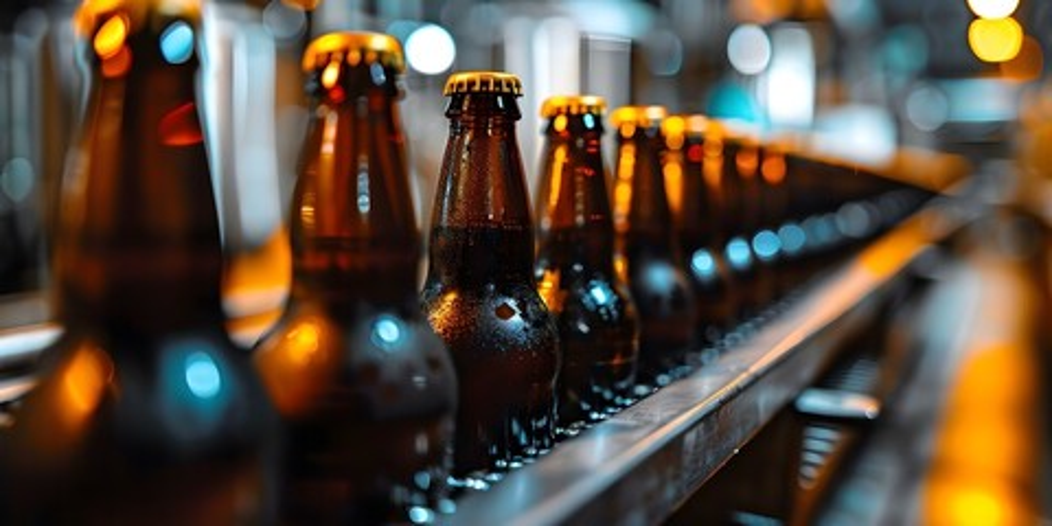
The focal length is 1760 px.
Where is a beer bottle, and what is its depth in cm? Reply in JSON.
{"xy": [492, 283], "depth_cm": 68.4}
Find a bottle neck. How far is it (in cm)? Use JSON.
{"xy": [139, 200], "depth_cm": 52.0}
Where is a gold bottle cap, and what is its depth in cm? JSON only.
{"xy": [353, 51], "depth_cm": 61.0}
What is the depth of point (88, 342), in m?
0.523
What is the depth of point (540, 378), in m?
0.680
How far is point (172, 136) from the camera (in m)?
0.529
